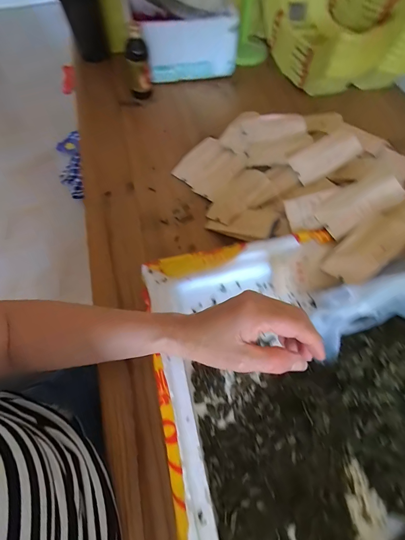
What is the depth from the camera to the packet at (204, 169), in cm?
48.9
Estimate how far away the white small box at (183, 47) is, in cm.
57.6
